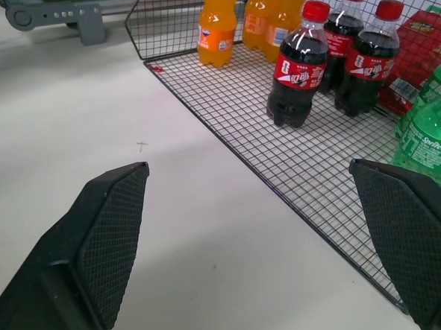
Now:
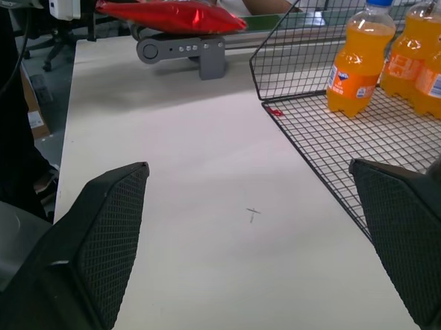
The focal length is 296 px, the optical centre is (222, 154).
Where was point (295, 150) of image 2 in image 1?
[174, 97]
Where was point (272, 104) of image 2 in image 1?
[153, 62]
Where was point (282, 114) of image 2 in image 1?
[162, 70]
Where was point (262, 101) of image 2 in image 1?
[143, 60]
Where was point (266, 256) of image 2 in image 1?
[155, 173]
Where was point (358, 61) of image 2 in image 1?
[216, 19]
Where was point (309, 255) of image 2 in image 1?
[188, 167]
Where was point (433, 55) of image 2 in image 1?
[272, 13]
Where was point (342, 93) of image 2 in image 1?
[207, 47]
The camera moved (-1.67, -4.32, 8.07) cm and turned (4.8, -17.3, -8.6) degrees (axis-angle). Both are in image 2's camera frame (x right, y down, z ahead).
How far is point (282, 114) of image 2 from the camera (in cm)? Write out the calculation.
Same point in image 1: (162, 70)
Lens distortion: small
With the camera's turn undone = (162, 70) rotated by (-4.8, 17.3, 8.6) degrees = (263, 96)
Parallax in x = 263 - 282 = -19 px
Pixels from centre = 263 - 222 = 41 px
Depth = (focal length * move right - pixels from centre * move ahead) / parallax = (296 * (-1.67) - 41 * 8.07) / (-19) = (-494.32 - 330.87) / (-19) = -825.19 / (-19) = 43.4 cm
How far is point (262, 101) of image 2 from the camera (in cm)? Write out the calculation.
Same point in image 1: (143, 60)
Lens distortion: small
With the camera's turn undone = (143, 60) rotated by (-4.8, 17.3, 8.6) degrees = (247, 85)
Parallax in y = 85 - 101 = -16 px
Pixels from centre = 85 - 154 = -69 px
Depth = (focal length * move down - pixels from centre * move ahead) / parallax = (296 * (-4.32) - (-69) * 8.07) / (-16) = (-1278.72 - (-556.83)) / (-16) = -721.89 / (-16) = 45.1 cm
